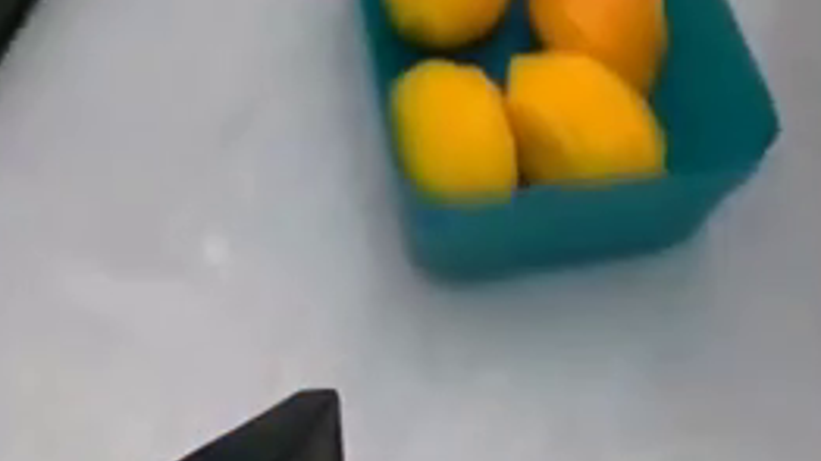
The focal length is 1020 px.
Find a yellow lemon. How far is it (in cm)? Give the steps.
Pixel: (584, 123)
Edge pixels: (513, 120), (654, 113)
Span in pixels = sqrt((654 - 513)^2 + (120 - 113)^2) = 141 px
Physical span: about 4.5 cm
Depth = focal length * physical span / span in pixels = 1020 * 4.5 / 141 = 32.6 cm
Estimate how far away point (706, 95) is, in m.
0.34
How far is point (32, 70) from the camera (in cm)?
39.1
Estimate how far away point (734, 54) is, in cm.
33.2
